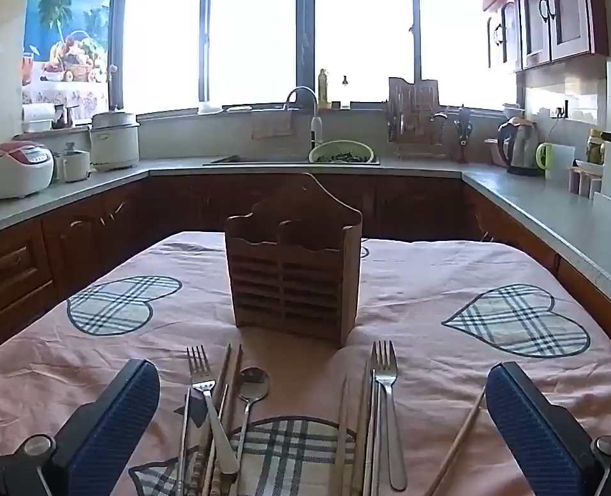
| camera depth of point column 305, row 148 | 214.6 centimeters |
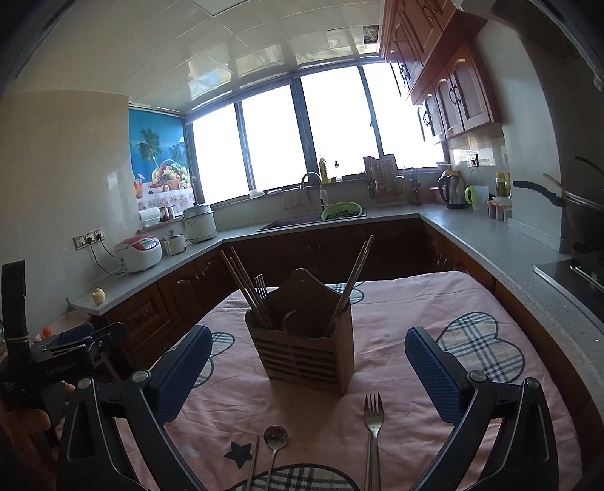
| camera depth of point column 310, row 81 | 182.5 centimeters |
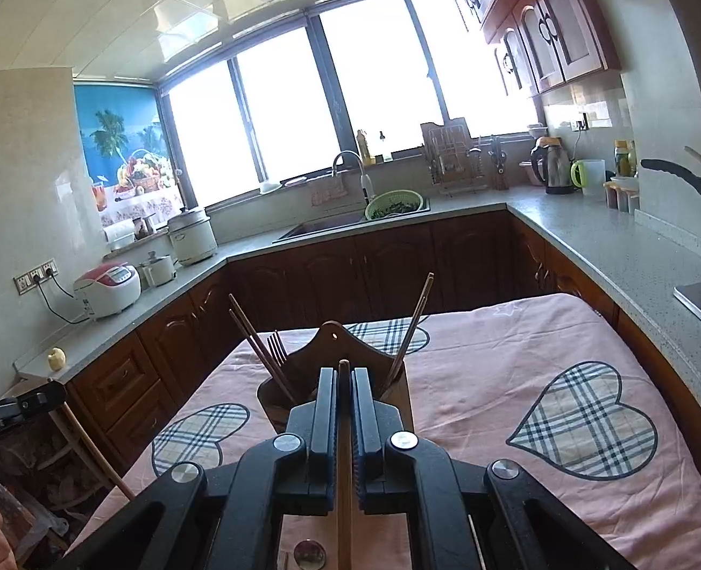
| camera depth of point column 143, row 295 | 136.9 centimeters |
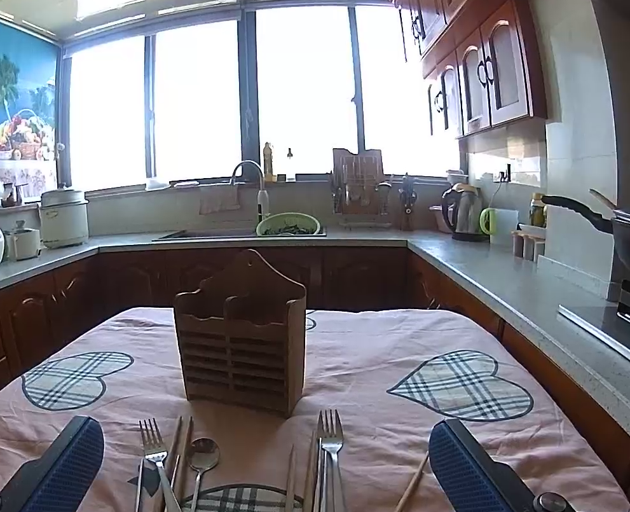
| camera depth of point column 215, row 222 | 221.1 centimeters |
